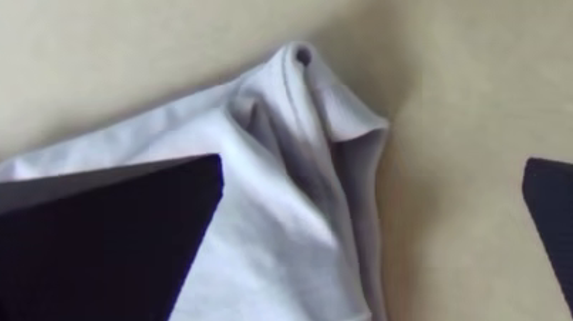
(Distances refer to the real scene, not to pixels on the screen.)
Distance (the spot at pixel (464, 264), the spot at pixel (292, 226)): 0.06 metres.
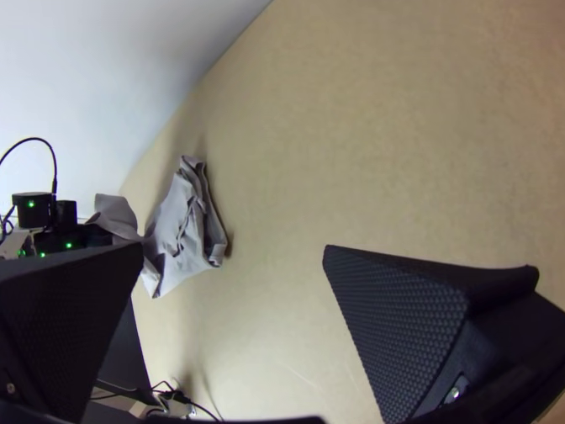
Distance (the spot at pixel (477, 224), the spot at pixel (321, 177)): 0.18 metres.
